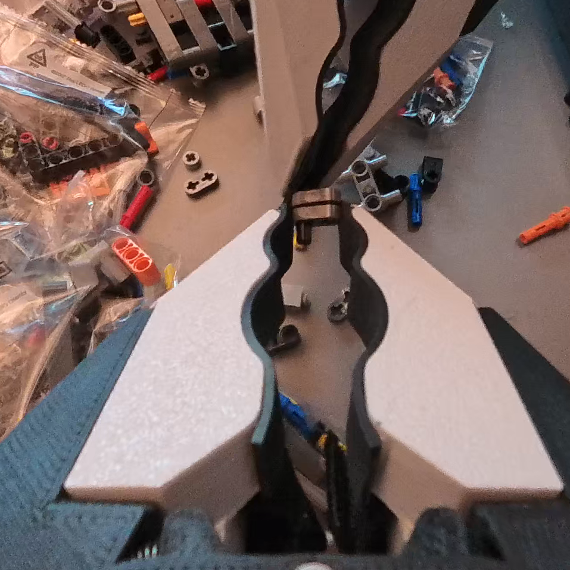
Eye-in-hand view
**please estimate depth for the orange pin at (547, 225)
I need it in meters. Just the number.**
0.189

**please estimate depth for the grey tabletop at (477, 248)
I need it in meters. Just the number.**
0.194

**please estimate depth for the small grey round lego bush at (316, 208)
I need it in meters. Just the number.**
0.141

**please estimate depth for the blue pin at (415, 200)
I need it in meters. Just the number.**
0.197

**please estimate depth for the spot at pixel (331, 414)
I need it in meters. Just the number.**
0.176

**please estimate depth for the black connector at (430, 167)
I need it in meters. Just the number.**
0.201

